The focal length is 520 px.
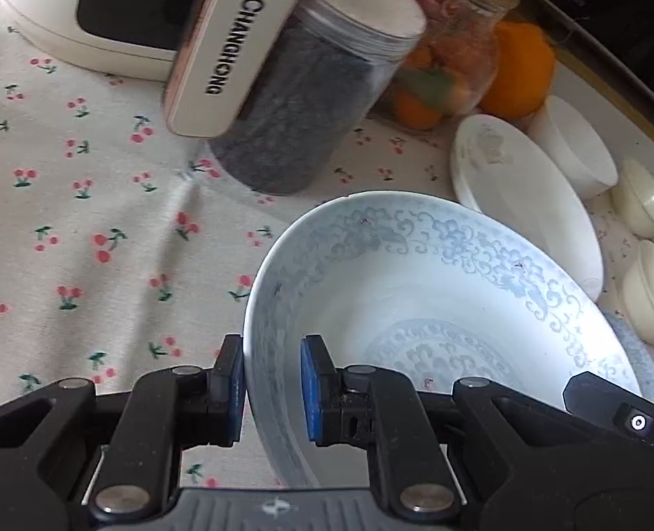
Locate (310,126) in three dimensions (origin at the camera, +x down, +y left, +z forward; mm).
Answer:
(-67, 8, 245)

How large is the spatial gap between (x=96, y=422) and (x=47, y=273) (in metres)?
0.136

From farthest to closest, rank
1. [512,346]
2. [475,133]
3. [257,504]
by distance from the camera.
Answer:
[475,133]
[512,346]
[257,504]

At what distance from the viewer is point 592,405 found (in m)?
0.173

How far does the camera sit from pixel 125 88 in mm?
266

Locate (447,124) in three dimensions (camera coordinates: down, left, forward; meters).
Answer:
(-0.114, -0.101, 0.405)

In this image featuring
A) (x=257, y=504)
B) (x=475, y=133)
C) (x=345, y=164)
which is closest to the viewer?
(x=257, y=504)

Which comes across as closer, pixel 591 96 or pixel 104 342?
pixel 104 342

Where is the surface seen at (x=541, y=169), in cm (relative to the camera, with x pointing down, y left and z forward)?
(-8.2, -19.4, 42.9)

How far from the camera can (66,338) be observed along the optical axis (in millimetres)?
190

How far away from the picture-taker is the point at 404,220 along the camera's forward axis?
0.216m

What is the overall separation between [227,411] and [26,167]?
18.5cm

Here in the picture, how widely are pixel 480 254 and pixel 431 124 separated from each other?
7.01 inches

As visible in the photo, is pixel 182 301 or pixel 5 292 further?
pixel 182 301

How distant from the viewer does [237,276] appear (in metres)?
0.248

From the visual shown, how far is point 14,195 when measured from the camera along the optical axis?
20.5 cm

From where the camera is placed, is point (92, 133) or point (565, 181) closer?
point (92, 133)

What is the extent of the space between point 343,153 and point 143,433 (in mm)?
274

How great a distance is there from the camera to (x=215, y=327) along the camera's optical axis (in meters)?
0.229

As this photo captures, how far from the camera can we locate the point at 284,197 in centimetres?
28.8

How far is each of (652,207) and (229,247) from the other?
0.549m

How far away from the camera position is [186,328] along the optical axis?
22.1 centimetres

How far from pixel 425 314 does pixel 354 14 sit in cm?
12.7
